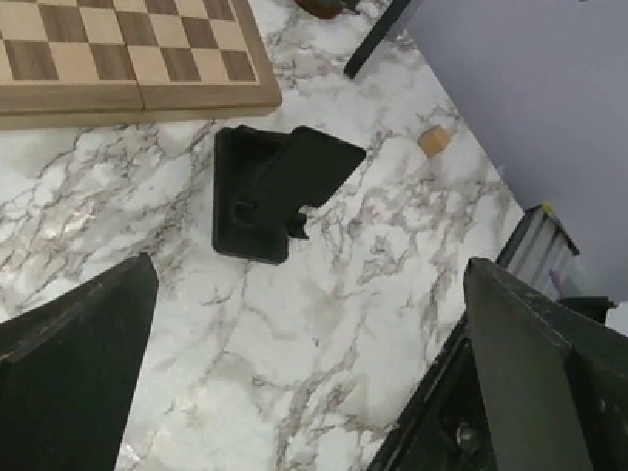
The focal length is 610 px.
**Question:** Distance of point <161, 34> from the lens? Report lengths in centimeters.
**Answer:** around 48.4 centimetres

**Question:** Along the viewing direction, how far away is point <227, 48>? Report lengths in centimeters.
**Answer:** around 52.6 centimetres

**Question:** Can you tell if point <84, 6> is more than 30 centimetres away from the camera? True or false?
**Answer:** true

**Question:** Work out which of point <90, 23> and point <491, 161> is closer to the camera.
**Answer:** point <90, 23>

